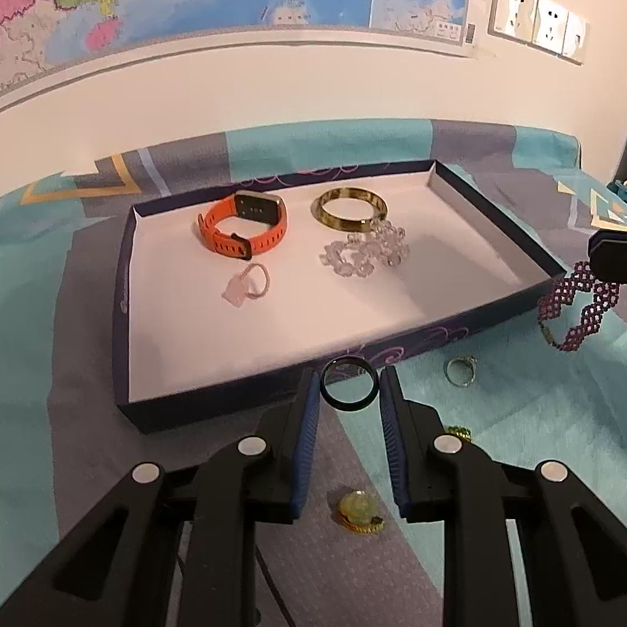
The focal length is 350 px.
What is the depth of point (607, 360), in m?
0.21
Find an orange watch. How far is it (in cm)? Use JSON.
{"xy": [258, 207], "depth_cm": 27.9}
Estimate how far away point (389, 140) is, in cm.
40.0
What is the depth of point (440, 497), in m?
0.07
